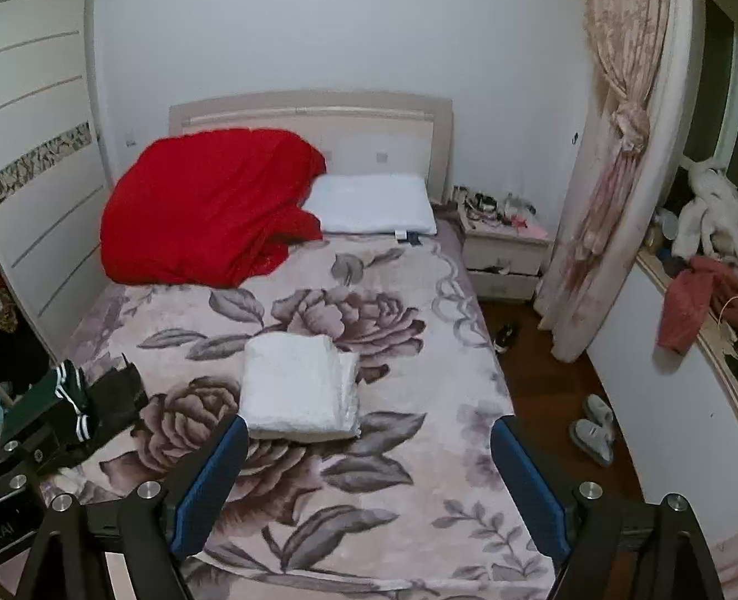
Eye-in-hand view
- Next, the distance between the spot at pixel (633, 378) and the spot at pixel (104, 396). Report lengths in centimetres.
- about 221.5 centimeters
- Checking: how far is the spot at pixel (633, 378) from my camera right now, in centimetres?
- about 128.2 centimeters
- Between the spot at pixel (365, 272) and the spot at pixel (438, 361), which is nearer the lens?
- the spot at pixel (438, 361)
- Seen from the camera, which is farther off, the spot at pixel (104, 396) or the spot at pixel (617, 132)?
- the spot at pixel (617, 132)
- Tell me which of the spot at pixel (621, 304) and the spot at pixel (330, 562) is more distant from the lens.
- the spot at pixel (621, 304)
